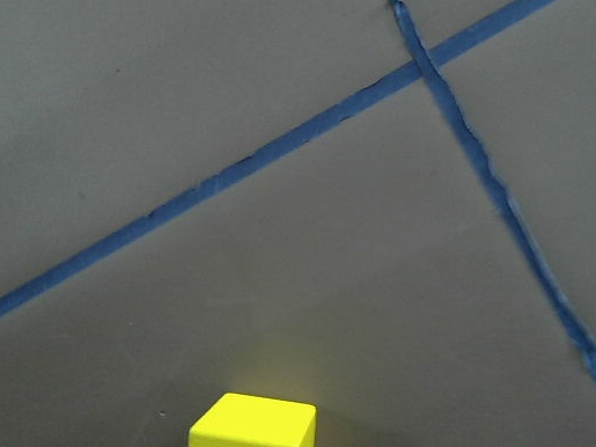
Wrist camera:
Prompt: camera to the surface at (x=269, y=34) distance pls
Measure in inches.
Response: 11.2 in

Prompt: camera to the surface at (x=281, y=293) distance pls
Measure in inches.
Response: 11.1 in

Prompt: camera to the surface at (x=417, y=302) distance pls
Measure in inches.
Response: 10.6 in

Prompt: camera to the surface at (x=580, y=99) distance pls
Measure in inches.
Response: 10.1 in

